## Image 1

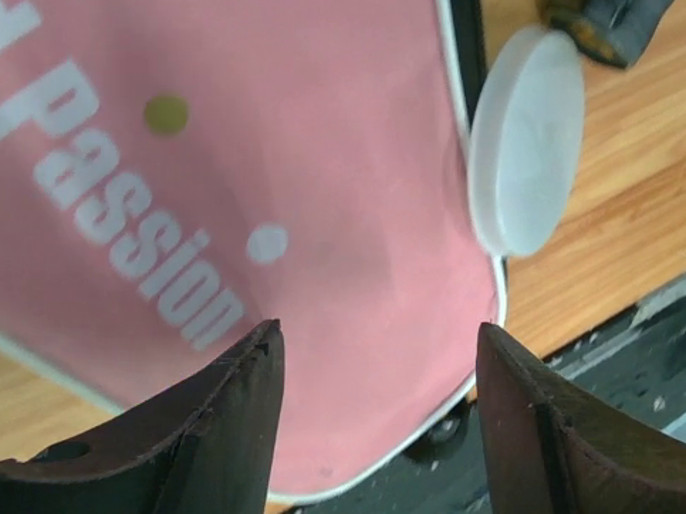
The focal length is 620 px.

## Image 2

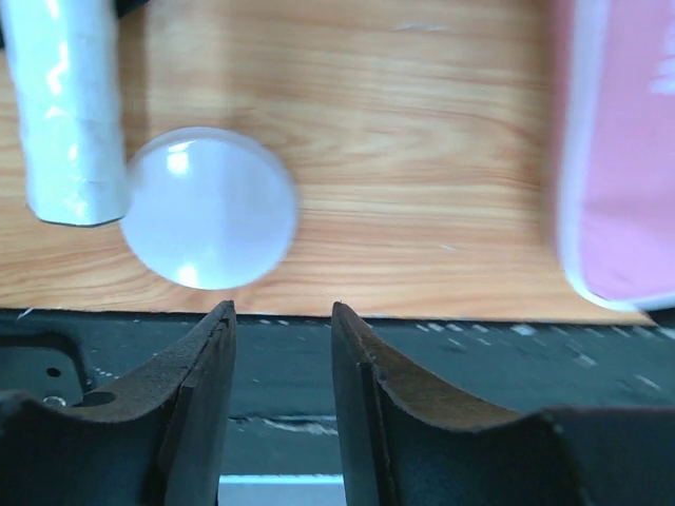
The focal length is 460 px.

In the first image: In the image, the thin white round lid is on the right.
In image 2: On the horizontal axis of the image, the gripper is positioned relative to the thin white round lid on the right.
